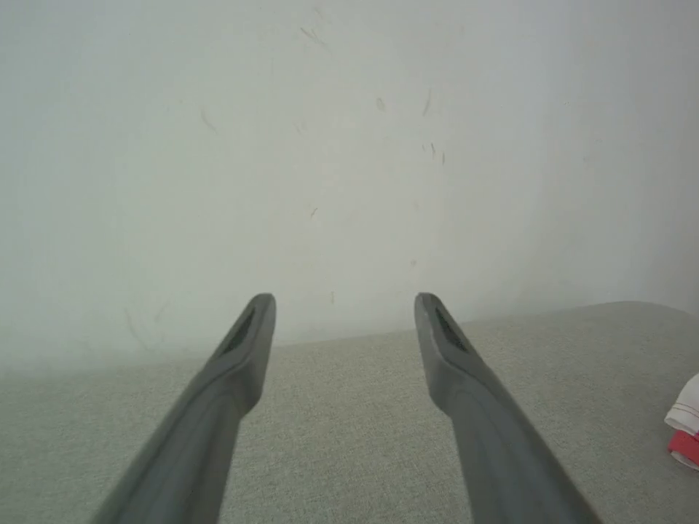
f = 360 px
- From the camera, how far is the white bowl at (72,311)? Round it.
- This photo doesn't show any white bowl.
- Relative to the point at (625,396), how far back does the point at (142,229) sit? Round it.
- 13cm.
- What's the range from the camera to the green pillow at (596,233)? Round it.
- This photo doesn't show any green pillow.
